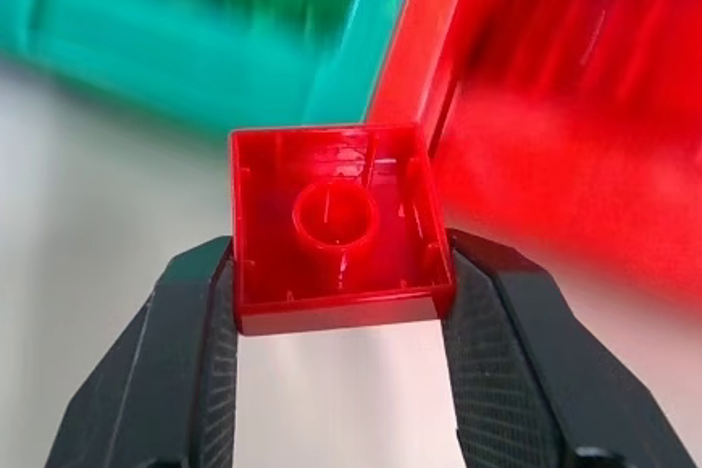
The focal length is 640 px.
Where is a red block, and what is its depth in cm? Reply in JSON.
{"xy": [341, 246], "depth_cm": 8.9}
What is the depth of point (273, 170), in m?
0.102
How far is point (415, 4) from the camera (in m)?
0.140
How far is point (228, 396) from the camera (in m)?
0.081
